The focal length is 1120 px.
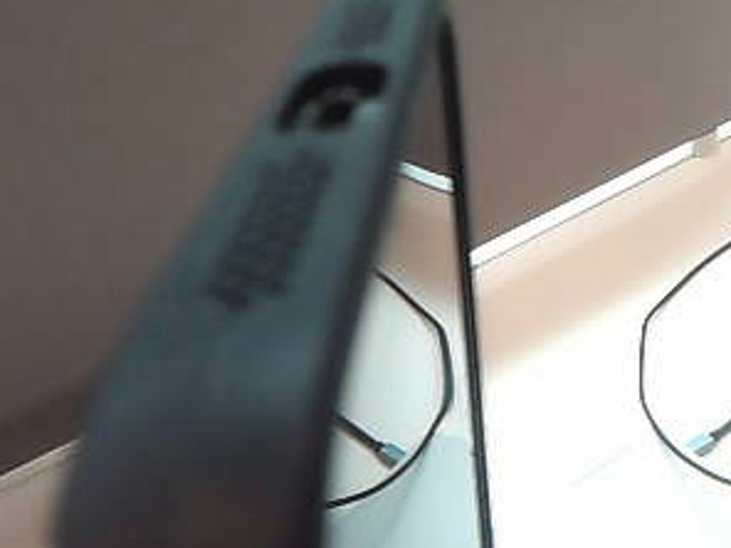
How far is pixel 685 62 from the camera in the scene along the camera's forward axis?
0.832 metres

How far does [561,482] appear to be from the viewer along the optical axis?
2.115ft

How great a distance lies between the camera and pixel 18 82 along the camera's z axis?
650 millimetres

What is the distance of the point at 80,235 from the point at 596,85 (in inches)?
14.62

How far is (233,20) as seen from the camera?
2.230ft

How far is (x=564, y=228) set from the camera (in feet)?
2.840

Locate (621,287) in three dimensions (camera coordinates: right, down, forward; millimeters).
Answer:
(182, 11, 790)

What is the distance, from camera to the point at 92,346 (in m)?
0.743

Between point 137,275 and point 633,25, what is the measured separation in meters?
0.387

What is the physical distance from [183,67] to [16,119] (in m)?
0.096

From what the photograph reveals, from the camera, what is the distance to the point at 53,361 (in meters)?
0.736

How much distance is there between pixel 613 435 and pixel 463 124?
0.776 feet

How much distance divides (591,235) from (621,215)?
1.28 inches

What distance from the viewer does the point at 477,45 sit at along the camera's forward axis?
0.751 metres

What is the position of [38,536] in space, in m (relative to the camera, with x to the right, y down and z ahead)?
(-0.199, 0.161, 0.745)

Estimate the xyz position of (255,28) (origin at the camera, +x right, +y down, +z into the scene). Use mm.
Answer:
(-66, -149, 687)

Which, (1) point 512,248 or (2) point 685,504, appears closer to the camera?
(2) point 685,504

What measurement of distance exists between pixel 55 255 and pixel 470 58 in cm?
29.0

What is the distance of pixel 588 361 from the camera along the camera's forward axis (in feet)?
2.416

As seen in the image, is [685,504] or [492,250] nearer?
[685,504]
